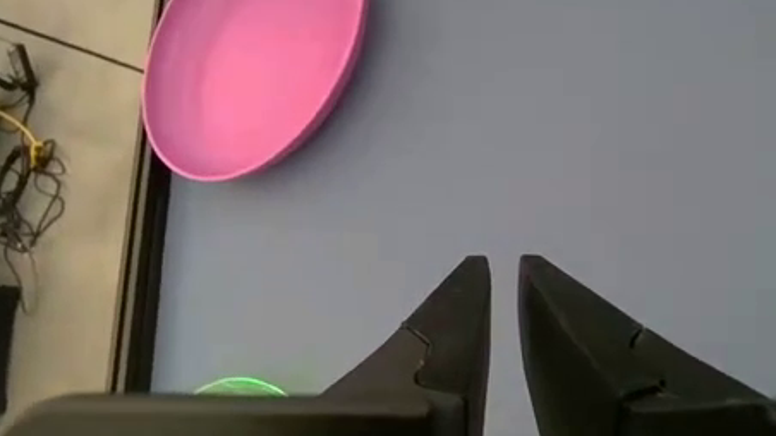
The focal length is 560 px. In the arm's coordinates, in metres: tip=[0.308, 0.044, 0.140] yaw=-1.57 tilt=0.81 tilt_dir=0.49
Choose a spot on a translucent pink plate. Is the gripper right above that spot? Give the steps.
Translucent pink plate: at (256, 40)
Spot straight below the gripper: (638, 341)
Offset right in the image ~ -0.238 m
Offset up in the image ~ 0.216 m
Image right, in the arm's axes = (cos(yaw), sin(yaw)) = (cos(-1.57), sin(-1.57)) = (0.001, -1.000)
Image up, in the arm's axes = (-sin(yaw), cos(yaw)) = (1.000, 0.001)
Move = offset right * image right + offset up * image up = -0.238 * (0.001, -1.000) + 0.216 * (1.000, 0.001) = (0.216, 0.238) m
Goal = tip + move = (0.308, 0.044) + (0.216, 0.238) = (0.524, 0.282) m
Distance to move = sqrt(0.216**2 + 0.238**2) = 0.321 m
Lined up (within 0.02 m)? 0.321 >= 0.02, so no
